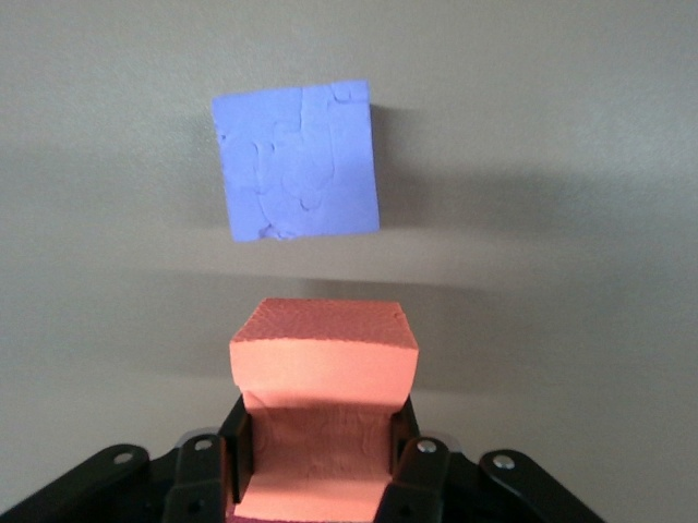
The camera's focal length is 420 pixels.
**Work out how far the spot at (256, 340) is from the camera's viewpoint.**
approx. 12.7 centimeters

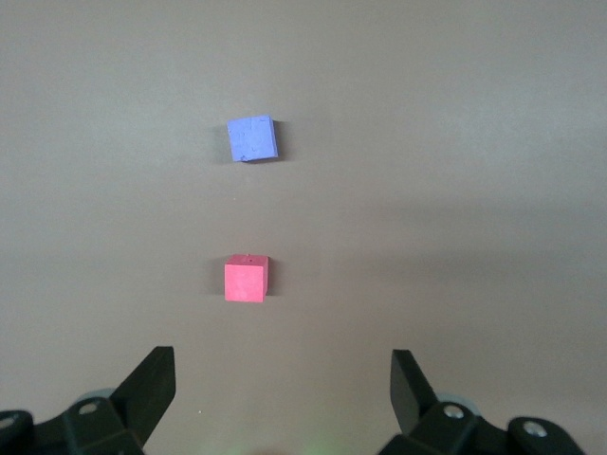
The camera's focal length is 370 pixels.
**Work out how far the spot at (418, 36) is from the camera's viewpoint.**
approx. 55.1 centimeters

